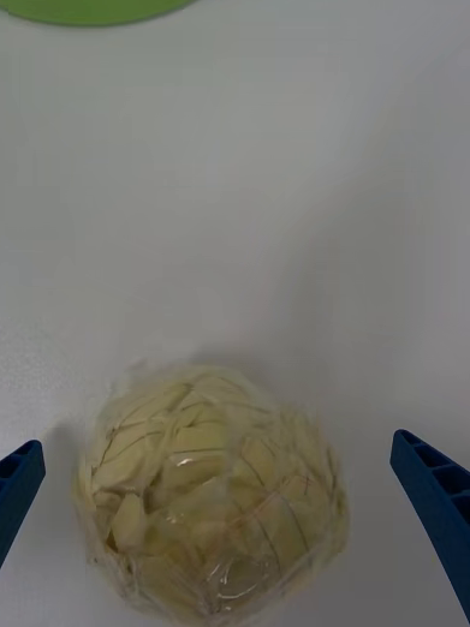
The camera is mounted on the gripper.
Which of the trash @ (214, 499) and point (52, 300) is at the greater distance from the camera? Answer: point (52, 300)
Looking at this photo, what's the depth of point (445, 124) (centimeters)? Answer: 18.4 cm
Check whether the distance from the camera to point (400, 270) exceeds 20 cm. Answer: no
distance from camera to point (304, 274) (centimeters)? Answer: 16.5 cm
